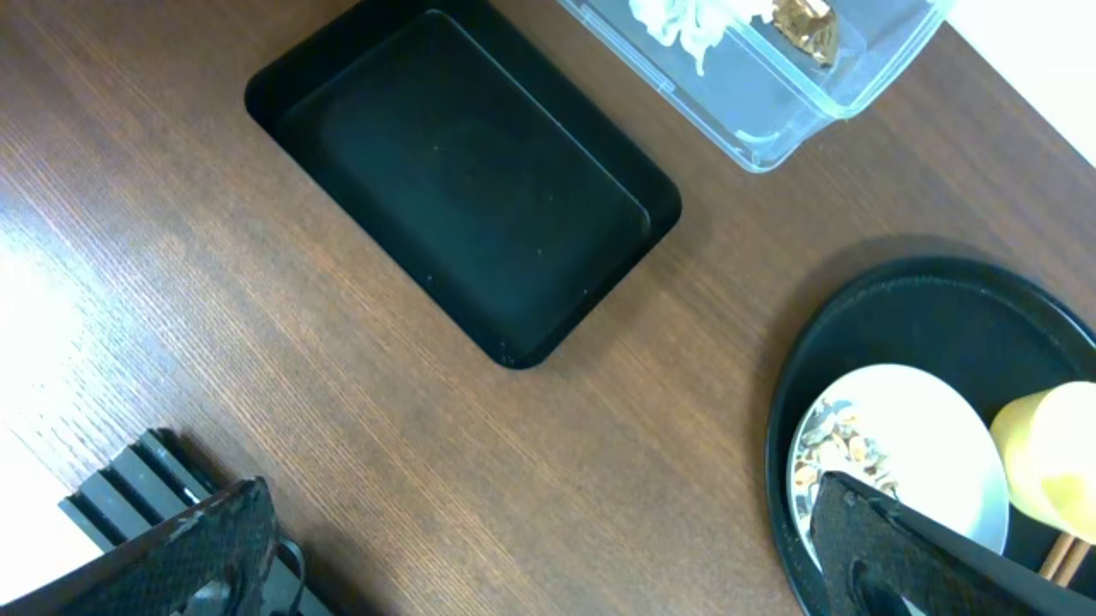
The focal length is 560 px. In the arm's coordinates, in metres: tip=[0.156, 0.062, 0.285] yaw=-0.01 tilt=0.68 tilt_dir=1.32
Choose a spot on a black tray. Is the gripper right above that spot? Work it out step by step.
Black tray: at (497, 185)
Where the gripper would land: (464, 444)
Error right in the picture ≈ 0.017 m
Error up in the picture ≈ 0.190 m
Picture right, in the arm's axes = (cos(yaw), sin(yaw)) = (cos(-0.01), sin(-0.01)) = (1.000, -0.010)
Picture up, in the arm's axes = (-sin(yaw), cos(yaw)) = (0.010, 1.000)
Move = error right · picture right + error up · picture up = 0.017 · (1.000, -0.010) + 0.190 · (0.010, 1.000) = (0.019, 0.190) m
Goal = tip + move = (0.156, 0.062) + (0.019, 0.190) = (0.175, 0.252) m
Distance to move = √(0.019² + 0.190²) = 0.191 m
Lined up (within 0.02 m)? 0.191 ≥ 0.02, so no
